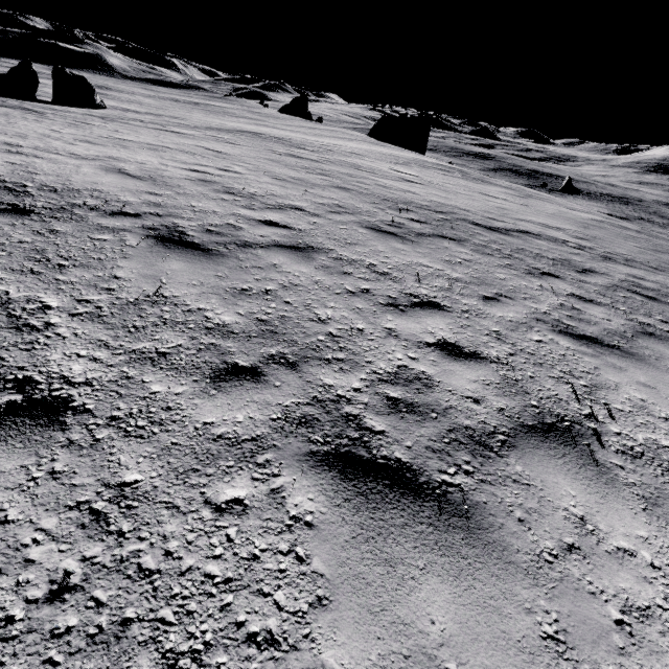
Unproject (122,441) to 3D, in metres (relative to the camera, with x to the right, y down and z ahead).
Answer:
(-1.30, 0.66, 2.06)

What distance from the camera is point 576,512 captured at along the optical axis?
2.25m

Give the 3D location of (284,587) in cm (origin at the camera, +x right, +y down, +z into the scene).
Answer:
(-24, 121, 159)

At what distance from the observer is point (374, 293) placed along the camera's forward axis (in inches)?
177

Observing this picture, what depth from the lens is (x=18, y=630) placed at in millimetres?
1312

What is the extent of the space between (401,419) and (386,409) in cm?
15

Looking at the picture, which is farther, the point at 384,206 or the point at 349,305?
the point at 384,206

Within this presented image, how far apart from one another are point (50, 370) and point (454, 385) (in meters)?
3.27

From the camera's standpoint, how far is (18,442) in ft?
6.34

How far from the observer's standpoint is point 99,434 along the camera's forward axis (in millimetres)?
2074

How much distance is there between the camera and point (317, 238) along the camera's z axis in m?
5.89

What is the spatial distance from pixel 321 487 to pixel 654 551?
216cm

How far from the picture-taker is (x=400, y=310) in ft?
13.8

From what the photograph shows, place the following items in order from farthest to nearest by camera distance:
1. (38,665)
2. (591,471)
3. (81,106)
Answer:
(81,106), (591,471), (38,665)

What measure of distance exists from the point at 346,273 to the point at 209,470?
346 centimetres

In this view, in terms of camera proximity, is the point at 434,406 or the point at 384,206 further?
the point at 384,206

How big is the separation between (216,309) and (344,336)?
4.44 feet

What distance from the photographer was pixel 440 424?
2699 mm

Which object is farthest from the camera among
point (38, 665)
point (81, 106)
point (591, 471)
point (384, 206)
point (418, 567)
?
point (81, 106)

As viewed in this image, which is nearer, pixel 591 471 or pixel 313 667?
pixel 313 667

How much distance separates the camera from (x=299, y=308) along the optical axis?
3.80 metres

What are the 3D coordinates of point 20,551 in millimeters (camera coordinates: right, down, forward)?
(-1427, 985, 1520)

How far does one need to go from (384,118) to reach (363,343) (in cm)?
7788
